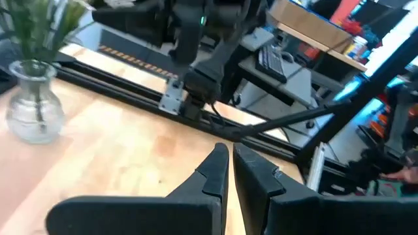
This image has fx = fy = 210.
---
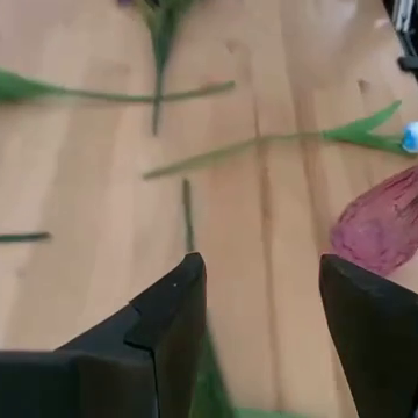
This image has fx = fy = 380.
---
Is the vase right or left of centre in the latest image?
Right
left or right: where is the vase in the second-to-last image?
Left
